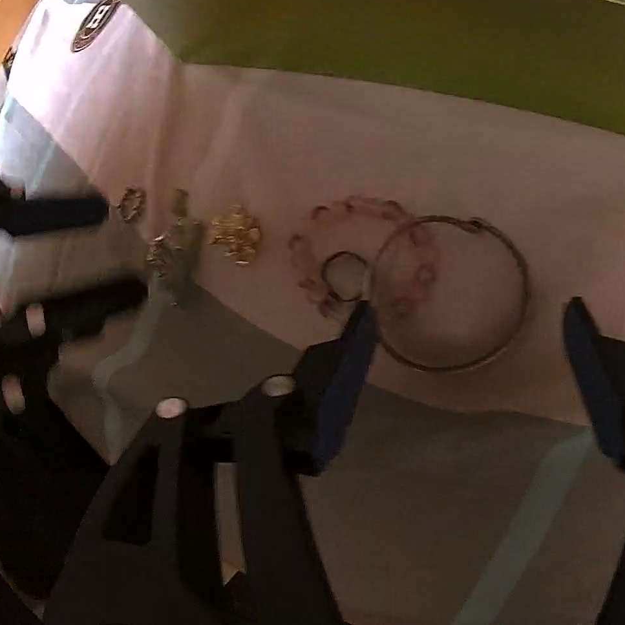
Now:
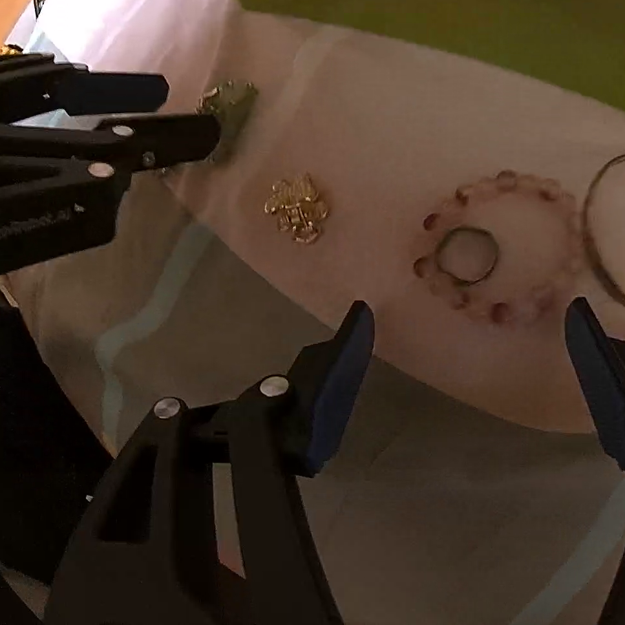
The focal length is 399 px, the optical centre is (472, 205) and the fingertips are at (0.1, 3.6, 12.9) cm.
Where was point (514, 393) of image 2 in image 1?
[433, 378]
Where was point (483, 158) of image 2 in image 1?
[391, 175]
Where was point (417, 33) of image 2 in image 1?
[329, 67]
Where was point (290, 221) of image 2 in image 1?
[230, 248]
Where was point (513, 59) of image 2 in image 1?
[411, 79]
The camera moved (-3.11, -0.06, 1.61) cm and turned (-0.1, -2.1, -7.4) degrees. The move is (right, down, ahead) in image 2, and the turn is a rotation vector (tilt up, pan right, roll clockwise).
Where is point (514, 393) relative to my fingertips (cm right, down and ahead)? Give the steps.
Match in image 1: (433, 378)
Lens distortion: too large to triangulate
Depth by eye ≈ 12.0 cm
Right of the camera ≈ 1.4 cm
Down from the camera ≈ 6.2 cm
Offset = (right, down, depth) - fingertips = (1.4, 6.2, 12.0) - (0.1, 3.6, 12.9) = (1.3, 2.6, -0.9) cm
Would the fingertips close on that exact spot? no
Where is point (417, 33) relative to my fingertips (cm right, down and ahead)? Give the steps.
Match in image 1: (329, 67)
Lens distortion: too large to triangulate
Depth by eye ≈ 15.2 cm
Right of the camera ≈ -2.2 cm
Down from the camera ≈ -7.1 cm
Offset = (right, down, depth) - fingertips = (-2.2, -7.1, 15.2) - (0.1, 3.6, 12.9) = (-2.3, -10.7, 2.3) cm
Would the fingertips close on that exact spot? no
